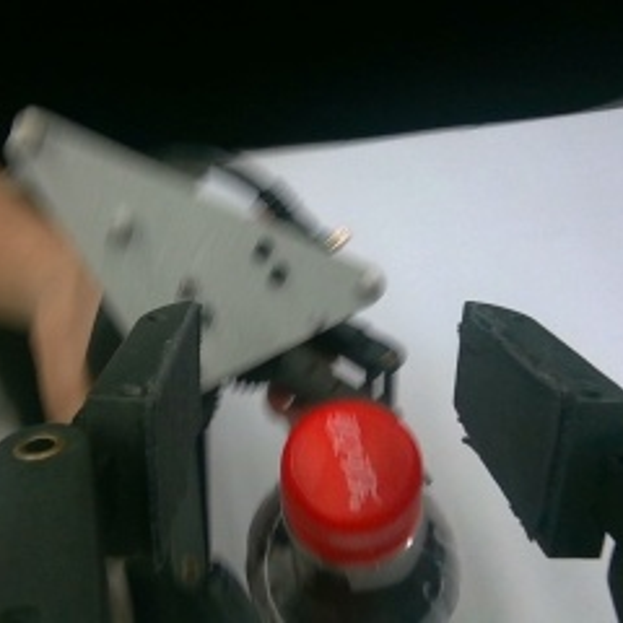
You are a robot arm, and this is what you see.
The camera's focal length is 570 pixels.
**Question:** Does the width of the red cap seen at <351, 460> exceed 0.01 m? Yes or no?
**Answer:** Yes

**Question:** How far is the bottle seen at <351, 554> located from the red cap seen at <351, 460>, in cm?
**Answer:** Around 1.9 cm

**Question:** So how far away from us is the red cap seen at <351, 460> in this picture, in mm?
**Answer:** Around 121 mm

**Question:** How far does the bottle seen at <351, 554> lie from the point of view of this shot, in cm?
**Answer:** Around 11.9 cm

